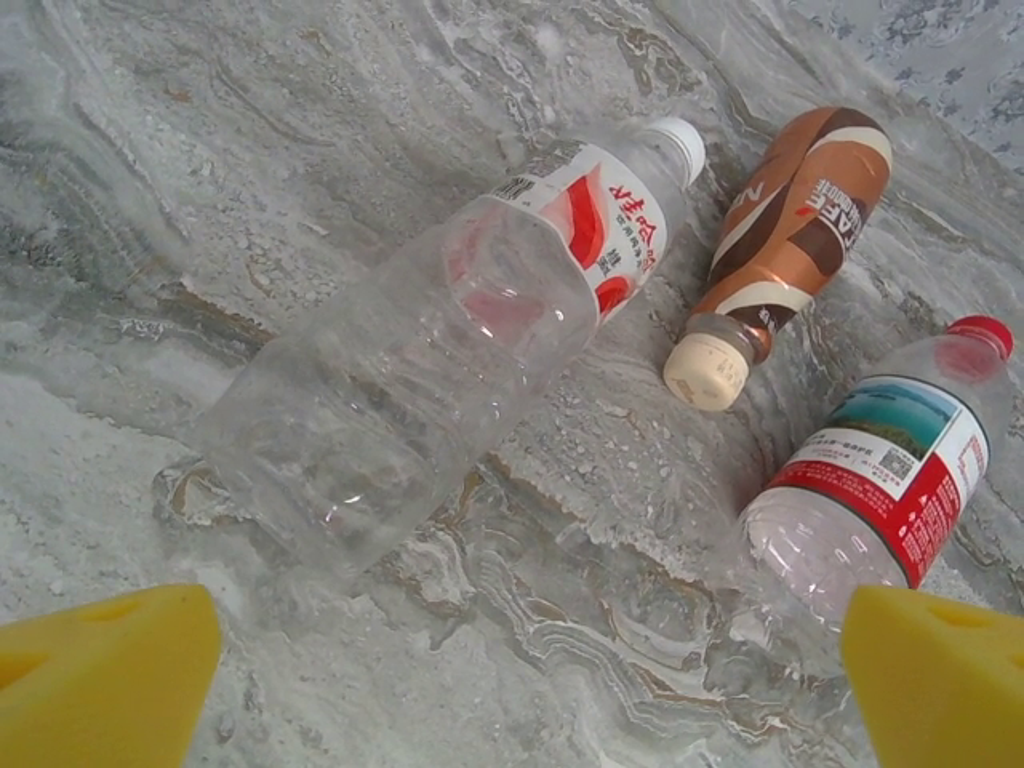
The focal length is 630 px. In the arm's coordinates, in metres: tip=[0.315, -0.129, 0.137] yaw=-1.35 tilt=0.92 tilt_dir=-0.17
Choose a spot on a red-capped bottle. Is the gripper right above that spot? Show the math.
Red-capped bottle: pixel (874, 482)
Where the gripper would land: (356, 627)
Gap right in the picture ≈ 0.173 m
Gap up in the picture ≈ 0.050 m
Picture right, in the arm's axes = (cos(yaw), sin(yaw)) = (cos(-1.35), sin(-1.35)) = (0.219, -0.976)
Picture up, in the arm's axes = (-sin(yaw), cos(yaw)) = (0.976, 0.219)
Move = gap right × picture right + gap up × picture up = 0.173 × (0.219, -0.976) + 0.050 × (0.976, 0.219) = (0.087, -0.158) m
Goal = tip + move = (0.315, -0.129) + (0.087, -0.158) = (0.402, -0.287) m
Distance to move = √(0.087² + (-0.158)²) = 0.180 m
Lined up (within 0.02 m)? 0.180 ≥ 0.02, so no
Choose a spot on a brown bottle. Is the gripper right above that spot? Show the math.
Brown bottle: pixel (800, 207)
Where the gripper would land: (356, 627)
Gap right in the picture ≈ 0.162 m
Gap up in the picture ≈ 0.170 m
Picture right, in the arm's axes = (cos(yaw), sin(yaw)) = (cos(-1.35), sin(-1.35)) = (0.219, -0.976)
Picture up, in the arm's axes = (-sin(yaw), cos(yaw)) = (0.976, 0.219)
Move = gap right × picture right + gap up × picture up = 0.162 × (0.219, -0.976) + 0.170 × (0.976, 0.219) = (0.201, -0.121) m
Goal = tip + move = (0.315, -0.129) + (0.201, -0.121) = (0.516, -0.250) m
Distance to move = √(0.201² + (-0.121)²) = 0.235 m
Lined up (within 0.02 m)? 0.235 ≥ 0.02, so no
